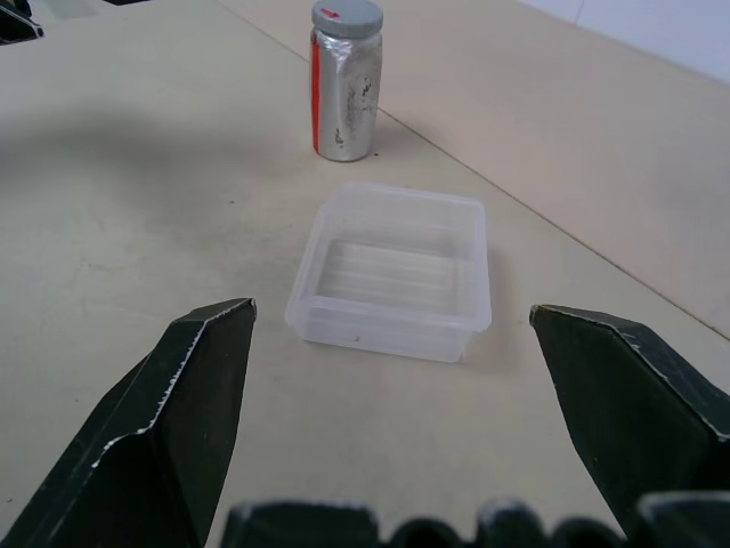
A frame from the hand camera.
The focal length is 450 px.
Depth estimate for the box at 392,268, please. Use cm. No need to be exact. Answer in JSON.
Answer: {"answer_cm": 30}
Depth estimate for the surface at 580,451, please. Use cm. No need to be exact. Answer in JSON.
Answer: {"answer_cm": 8}
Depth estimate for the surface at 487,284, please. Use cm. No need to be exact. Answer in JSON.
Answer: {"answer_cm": 27}
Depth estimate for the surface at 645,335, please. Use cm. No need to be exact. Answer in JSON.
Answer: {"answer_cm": 7}
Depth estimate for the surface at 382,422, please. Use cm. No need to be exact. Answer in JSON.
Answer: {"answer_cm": 23}
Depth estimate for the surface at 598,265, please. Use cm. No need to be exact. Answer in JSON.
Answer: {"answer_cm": 33}
